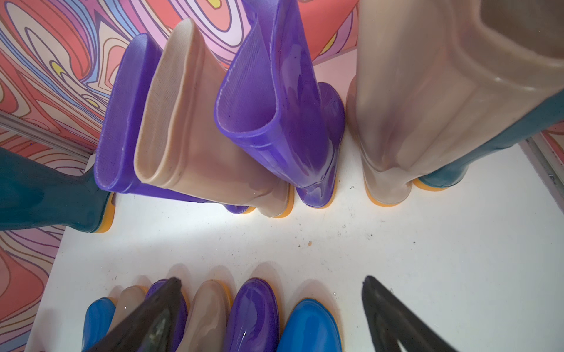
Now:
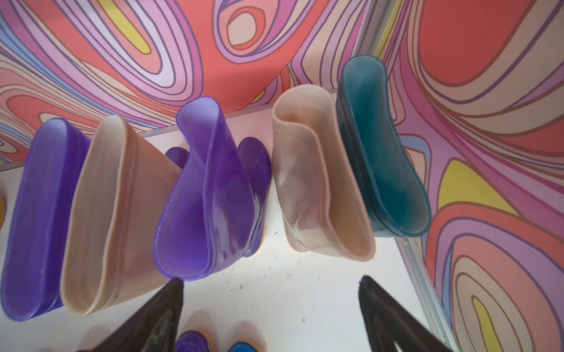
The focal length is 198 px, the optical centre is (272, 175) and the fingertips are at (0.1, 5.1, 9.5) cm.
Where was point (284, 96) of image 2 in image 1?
out of view
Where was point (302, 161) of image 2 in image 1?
[409, 30]
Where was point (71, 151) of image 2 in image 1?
[148, 63]
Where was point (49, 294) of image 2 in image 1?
[127, 172]
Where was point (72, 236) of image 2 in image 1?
[146, 120]
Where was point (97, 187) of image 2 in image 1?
[169, 86]
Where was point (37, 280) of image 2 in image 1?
[118, 155]
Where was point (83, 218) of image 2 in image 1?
[155, 109]
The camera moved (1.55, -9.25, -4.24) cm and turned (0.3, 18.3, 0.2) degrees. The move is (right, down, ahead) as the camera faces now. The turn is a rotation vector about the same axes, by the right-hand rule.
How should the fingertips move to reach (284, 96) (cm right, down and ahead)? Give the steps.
Same point in image 1: out of view, so can't triangulate
Depth ≈ 19.6 cm
Right of the camera ≈ 1.2 cm
Down from the camera ≈ -7.4 cm
From the fingertips = (right, down, depth) - fingertips = (1.2, -7.4, 19.6) - (0.1, 5.1, 9.5) = (1.1, -12.5, 10.1) cm
Would the fingertips close on that exact spot? no
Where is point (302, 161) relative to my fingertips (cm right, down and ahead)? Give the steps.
Same point in image 1: (409, 30)
Lens distortion: small
Corrected for the turn = (409, 30) rotated by (-0.3, -18.3, -0.2) degrees = (330, 52)
Parallax in y = 52 - 161 = -109 px
Pixels from centre = 52 - 175 = -123 px
Depth = (focal length · move down - pixels from centre · move ahead) / parallax = (198 · (-9.25) - (-123) · (-4.24)) / (-109) = (-1831.5 - 521.52) / (-109) = -2353.02 / (-109) = 21.6 cm
Right of the camera = (x - centre x) · depth / focal length = (302 - 272) · 21.6 / 198 = 3.3 cm
Down from the camera = (y - centre y) · depth / focal length = (161 - 175) · 21.6 / 198 = -1.5 cm
From the fingertips = (right, down, depth) - fingertips = (3.3, -1.5, 21.6) - (0.1, 5.1, 9.5) = (3.2, -6.6, 12.1) cm
Would the fingertips close on that exact spot? no
